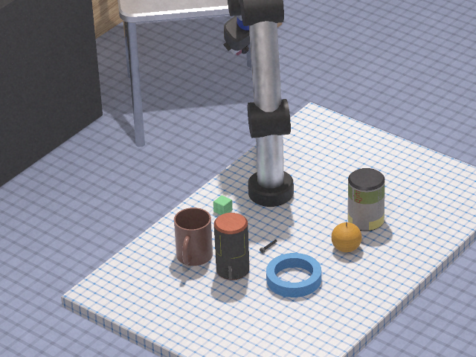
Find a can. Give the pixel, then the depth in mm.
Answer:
(366,198), 3540 mm

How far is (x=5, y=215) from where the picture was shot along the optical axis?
16.560ft

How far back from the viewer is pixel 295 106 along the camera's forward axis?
544.3 centimetres

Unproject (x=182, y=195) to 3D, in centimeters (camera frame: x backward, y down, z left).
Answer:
(-509.3, 5.0, 15.9)

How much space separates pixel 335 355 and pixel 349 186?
40.6 centimetres

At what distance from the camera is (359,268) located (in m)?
3.498

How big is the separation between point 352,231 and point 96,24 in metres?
2.439

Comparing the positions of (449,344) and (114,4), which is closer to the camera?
(449,344)

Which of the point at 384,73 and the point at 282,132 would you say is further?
the point at 384,73

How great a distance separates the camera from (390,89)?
18.050 feet

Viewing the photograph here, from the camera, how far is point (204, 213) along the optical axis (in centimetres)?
351.9

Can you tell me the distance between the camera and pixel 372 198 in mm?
3542

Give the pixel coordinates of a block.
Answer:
[222,205]

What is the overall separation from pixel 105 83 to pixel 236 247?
2.235 meters

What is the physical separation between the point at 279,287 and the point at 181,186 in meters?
1.729

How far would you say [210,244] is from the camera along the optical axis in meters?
3.518

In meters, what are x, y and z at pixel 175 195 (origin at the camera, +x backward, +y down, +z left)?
(-5.094, 0.050, 0.180)

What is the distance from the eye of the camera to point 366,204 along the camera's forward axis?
3.549 m

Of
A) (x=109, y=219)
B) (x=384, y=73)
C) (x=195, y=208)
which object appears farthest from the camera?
(x=384, y=73)
